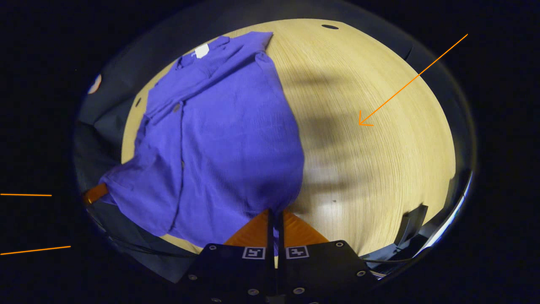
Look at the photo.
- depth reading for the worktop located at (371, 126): 14.5 cm
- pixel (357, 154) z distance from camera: 14.6 cm
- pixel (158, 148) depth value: 21.1 cm
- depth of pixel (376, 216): 12.7 cm
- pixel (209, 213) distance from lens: 17.0 cm
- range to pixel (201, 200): 17.6 cm
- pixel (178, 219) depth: 18.1 cm
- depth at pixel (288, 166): 15.9 cm
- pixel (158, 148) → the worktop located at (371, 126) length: 37.8 cm
